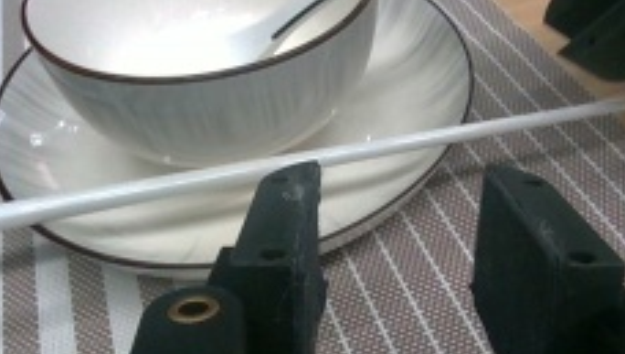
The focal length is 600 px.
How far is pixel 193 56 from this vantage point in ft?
0.77

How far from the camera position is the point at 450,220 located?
0.693 feet

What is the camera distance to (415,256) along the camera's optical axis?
20.2cm

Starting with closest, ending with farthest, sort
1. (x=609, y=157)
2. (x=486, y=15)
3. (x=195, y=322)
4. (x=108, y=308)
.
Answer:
(x=195, y=322), (x=108, y=308), (x=609, y=157), (x=486, y=15)

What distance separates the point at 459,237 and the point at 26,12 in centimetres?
15.9

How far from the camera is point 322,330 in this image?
0.19 metres

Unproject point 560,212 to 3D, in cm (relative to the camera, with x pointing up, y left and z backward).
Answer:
(-0.5, -3.6, -8.4)

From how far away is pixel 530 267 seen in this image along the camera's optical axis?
8.0 centimetres

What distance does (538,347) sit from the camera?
7.7 centimetres

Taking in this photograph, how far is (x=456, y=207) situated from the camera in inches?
8.46

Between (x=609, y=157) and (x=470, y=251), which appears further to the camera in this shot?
(x=609, y=157)

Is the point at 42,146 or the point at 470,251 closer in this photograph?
the point at 470,251

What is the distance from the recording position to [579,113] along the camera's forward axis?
8.80 inches

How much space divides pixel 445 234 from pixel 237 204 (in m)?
0.07

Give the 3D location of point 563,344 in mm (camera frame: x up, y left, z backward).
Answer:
(-22, -32, -74)

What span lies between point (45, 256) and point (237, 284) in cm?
16.9

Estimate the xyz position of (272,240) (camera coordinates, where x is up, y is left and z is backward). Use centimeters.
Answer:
(-0.9, 0.5, -8.1)

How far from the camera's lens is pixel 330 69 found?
180 millimetres

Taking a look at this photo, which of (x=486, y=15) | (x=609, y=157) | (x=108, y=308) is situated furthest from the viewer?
(x=486, y=15)

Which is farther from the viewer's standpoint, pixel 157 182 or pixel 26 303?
pixel 26 303

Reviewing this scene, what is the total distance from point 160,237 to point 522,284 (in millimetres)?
142

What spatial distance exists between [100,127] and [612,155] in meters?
0.18

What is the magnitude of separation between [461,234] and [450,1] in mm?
152
